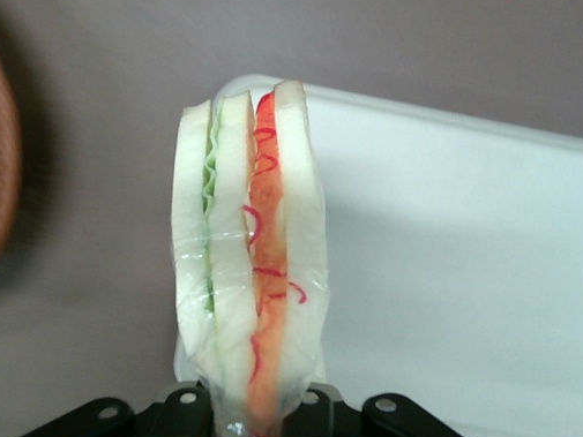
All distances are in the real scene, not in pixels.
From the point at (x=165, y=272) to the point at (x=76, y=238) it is 7.5 cm.
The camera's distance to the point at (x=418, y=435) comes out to 10.0 cm.
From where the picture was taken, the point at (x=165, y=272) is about 35.7 cm away.
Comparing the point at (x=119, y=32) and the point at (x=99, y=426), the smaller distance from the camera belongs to the point at (x=99, y=426).
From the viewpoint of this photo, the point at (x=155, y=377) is 37.7 cm away.
